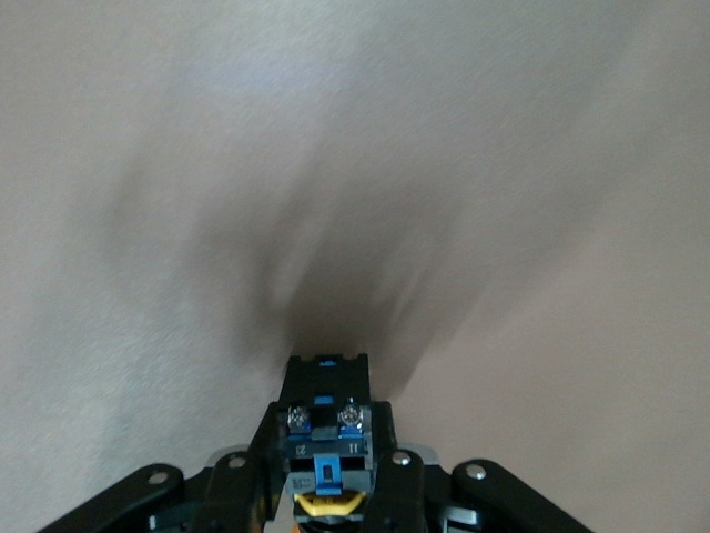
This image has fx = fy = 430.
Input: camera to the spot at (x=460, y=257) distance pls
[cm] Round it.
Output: 16 cm or so.
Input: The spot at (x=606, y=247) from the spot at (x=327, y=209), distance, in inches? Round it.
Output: approx 4 in
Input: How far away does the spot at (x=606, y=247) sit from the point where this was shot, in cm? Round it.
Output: Estimated at 17 cm.
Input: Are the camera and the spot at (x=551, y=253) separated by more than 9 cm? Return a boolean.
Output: True
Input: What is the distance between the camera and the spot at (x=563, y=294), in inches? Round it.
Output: Roughly 7 in from the viewpoint.
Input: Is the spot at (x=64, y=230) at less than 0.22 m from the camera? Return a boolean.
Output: True
